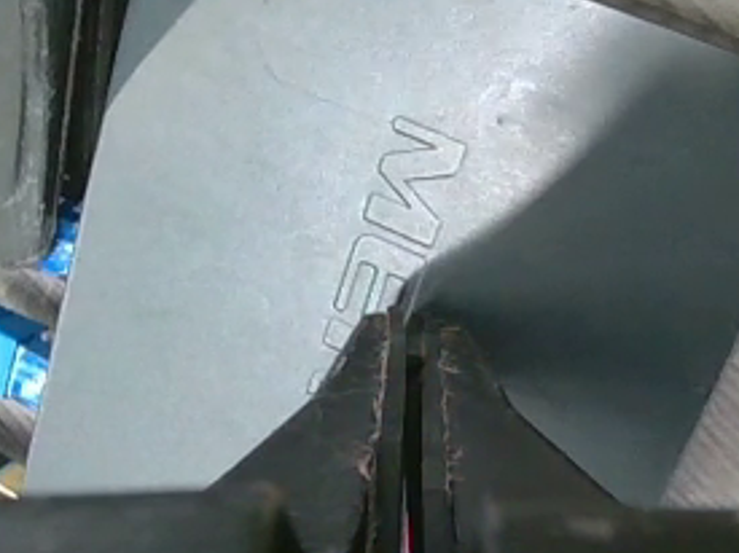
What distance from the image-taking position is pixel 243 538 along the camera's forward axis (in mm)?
36

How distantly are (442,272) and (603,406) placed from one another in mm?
29

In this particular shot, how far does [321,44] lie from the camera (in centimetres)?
14.4

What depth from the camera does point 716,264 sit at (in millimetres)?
133

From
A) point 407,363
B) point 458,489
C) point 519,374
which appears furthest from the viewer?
point 519,374

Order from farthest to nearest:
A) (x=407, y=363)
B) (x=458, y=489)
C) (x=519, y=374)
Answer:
(x=519, y=374) → (x=407, y=363) → (x=458, y=489)

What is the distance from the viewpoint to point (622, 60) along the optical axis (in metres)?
0.130

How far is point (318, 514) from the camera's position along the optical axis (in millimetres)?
81

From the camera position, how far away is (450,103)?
0.457 feet

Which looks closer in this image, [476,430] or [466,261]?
[476,430]

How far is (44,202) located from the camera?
167 mm

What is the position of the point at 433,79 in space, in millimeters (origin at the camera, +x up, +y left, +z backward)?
(26, -9, -139)

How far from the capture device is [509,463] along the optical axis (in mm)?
92

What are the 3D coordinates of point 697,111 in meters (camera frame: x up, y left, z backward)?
(0.021, -0.041, -0.128)

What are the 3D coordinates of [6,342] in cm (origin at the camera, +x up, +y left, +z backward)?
(-1.2, 6.5, -19.4)

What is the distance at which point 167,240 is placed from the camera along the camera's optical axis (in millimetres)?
161

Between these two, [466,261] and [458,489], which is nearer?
[458,489]

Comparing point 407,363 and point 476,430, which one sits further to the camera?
point 407,363

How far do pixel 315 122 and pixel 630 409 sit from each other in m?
0.059

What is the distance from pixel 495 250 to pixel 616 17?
0.114 ft

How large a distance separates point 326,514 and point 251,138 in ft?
0.267

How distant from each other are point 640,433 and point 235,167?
0.225ft

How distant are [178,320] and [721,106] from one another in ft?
0.283
